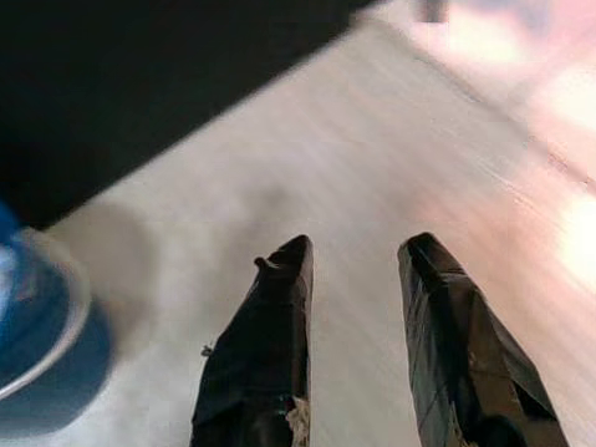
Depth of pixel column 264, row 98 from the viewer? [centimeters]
Approx. 101.3 centimeters.

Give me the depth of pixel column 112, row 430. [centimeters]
Approx. 73.1 centimeters.

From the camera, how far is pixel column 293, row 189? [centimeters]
Approx. 89.4 centimeters.

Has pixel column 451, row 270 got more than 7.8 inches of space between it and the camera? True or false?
False.

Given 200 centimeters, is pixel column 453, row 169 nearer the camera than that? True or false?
True.

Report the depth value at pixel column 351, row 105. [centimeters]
Approx. 97.7 centimeters.

